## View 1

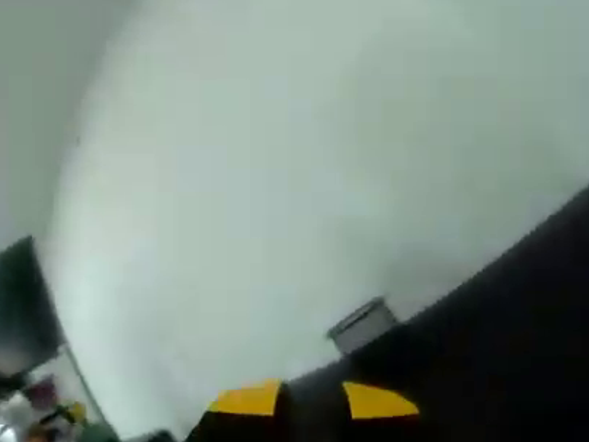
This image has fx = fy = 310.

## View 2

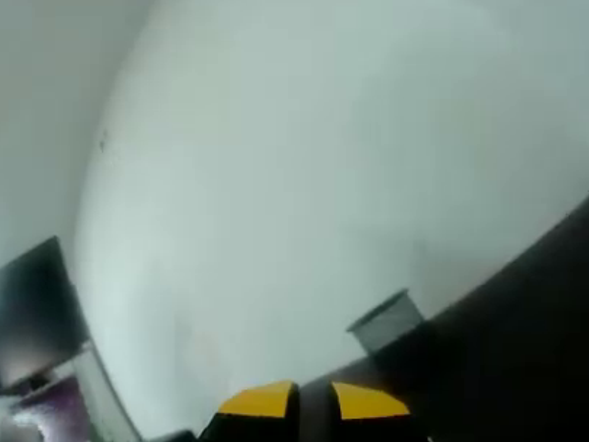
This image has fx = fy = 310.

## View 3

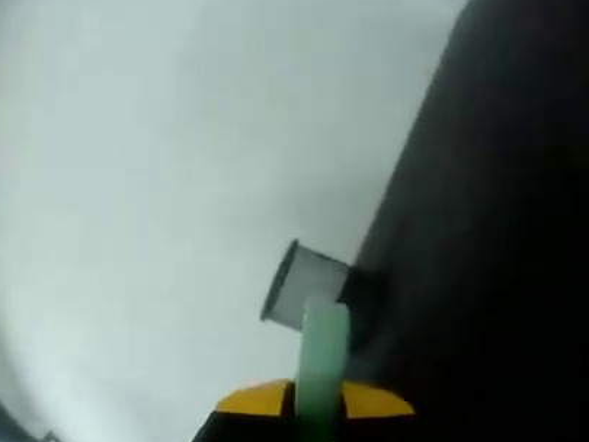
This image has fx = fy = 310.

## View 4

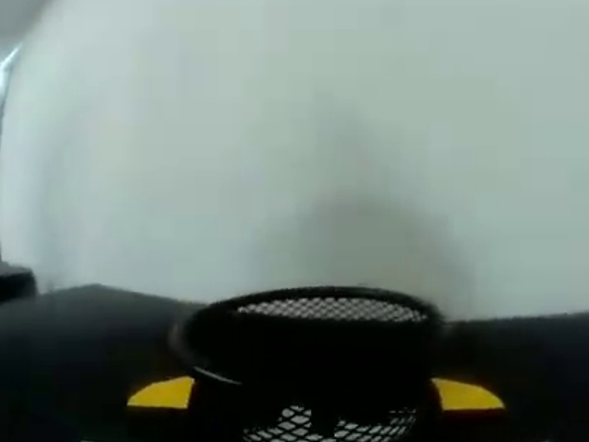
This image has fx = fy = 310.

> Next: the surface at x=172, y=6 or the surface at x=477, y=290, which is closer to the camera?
surface at x=477, y=290
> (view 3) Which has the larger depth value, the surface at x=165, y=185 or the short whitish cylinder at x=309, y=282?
surface at x=165, y=185
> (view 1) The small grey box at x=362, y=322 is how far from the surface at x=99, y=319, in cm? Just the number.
168.5
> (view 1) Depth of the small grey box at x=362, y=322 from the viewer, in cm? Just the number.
32.5
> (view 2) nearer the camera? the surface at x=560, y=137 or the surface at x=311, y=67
surface at x=560, y=137
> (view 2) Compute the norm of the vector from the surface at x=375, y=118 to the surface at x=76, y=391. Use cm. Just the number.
107.5
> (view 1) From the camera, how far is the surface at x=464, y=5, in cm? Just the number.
43.3
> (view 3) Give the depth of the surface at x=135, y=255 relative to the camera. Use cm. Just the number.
65.3
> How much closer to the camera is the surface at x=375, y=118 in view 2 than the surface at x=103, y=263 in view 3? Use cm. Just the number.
9.6
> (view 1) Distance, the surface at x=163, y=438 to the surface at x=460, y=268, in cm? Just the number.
156.4
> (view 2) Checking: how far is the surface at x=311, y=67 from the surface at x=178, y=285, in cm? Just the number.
88.7
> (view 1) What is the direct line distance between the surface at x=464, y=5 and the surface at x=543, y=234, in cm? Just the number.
46.7
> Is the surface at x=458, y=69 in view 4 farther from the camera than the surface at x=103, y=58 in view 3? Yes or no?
no
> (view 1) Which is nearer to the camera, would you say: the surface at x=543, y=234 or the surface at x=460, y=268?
surface at x=543, y=234
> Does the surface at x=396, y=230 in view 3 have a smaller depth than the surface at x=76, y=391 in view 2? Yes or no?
yes
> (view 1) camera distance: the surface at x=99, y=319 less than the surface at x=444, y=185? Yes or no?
no
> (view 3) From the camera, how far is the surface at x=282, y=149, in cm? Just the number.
52.5
